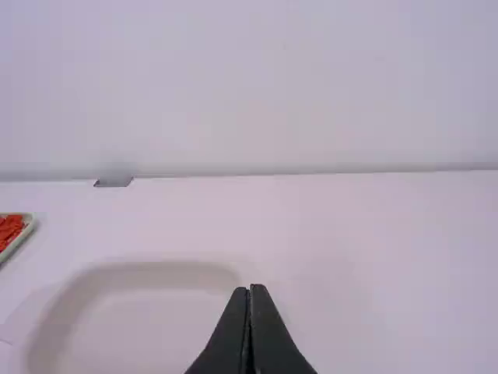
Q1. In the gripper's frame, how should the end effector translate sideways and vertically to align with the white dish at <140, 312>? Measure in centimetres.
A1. Left: 11.5 centimeters / down: 17.7 centimeters.

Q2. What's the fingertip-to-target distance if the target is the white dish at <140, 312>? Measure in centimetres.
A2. 26.3 centimeters.

